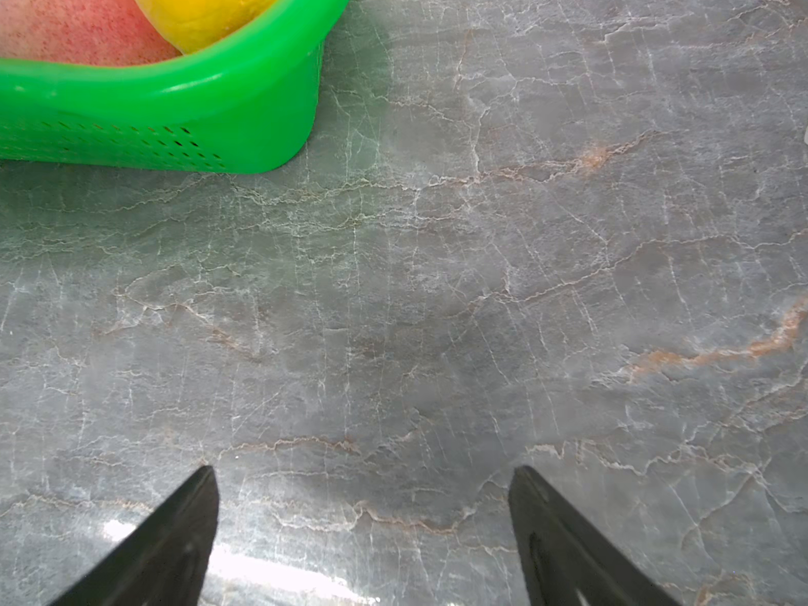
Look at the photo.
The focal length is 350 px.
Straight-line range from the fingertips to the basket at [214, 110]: 11 centimetres.
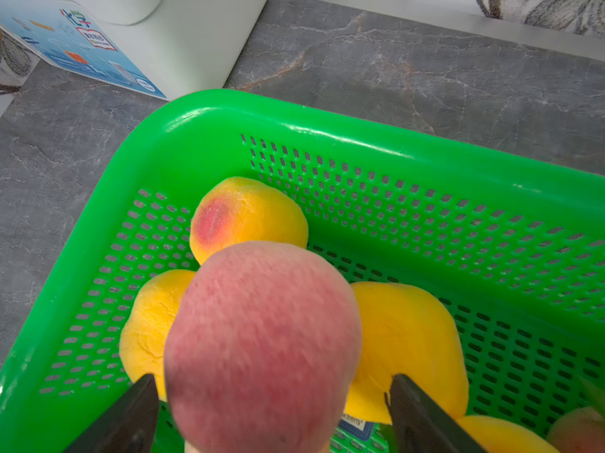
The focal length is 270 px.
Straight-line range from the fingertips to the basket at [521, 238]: 13 centimetres.
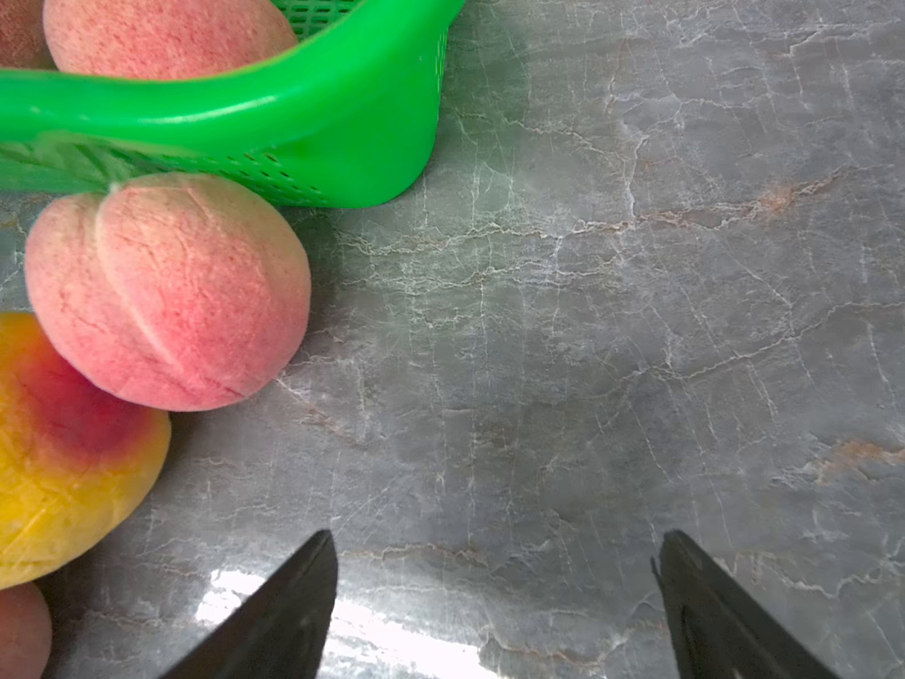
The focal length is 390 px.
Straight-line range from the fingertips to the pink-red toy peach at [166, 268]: 12 centimetres.
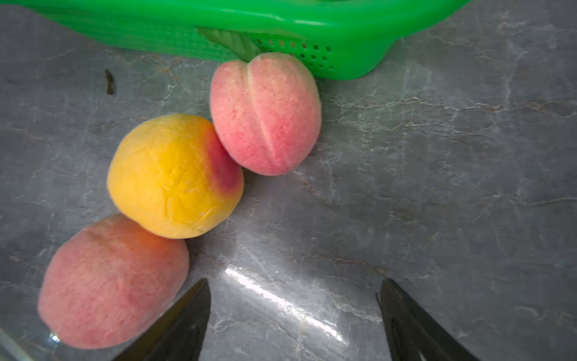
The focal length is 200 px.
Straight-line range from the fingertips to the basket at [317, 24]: 11 centimetres.
